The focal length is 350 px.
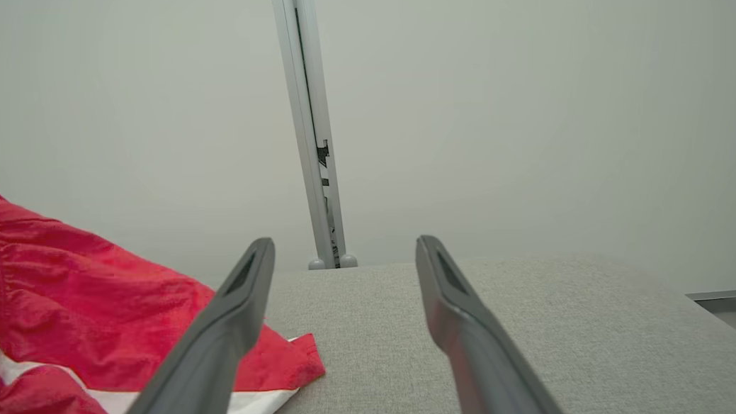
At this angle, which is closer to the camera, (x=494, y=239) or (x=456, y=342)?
(x=456, y=342)

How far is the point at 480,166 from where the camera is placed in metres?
0.724

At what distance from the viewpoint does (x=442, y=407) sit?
25.1 centimetres

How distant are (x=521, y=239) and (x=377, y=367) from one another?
1.933ft

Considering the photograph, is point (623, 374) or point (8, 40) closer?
point (623, 374)

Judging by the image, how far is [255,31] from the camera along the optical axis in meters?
0.629

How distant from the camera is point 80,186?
70.1cm

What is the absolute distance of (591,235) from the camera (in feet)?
2.545

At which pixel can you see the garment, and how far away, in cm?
(50, 303), 21.8 cm

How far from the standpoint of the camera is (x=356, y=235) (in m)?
0.771

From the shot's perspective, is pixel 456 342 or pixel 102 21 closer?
pixel 456 342

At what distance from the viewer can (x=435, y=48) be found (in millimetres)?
652

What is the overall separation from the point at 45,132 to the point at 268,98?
477 mm

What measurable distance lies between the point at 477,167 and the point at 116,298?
2.126 ft

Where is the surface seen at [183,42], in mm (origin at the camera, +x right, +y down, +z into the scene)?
(-345, -308, 628)

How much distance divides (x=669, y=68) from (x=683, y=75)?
33 millimetres

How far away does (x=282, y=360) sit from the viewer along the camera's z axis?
26.6cm

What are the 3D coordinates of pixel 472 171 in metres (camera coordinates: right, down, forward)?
(0.211, -0.072, 0.727)
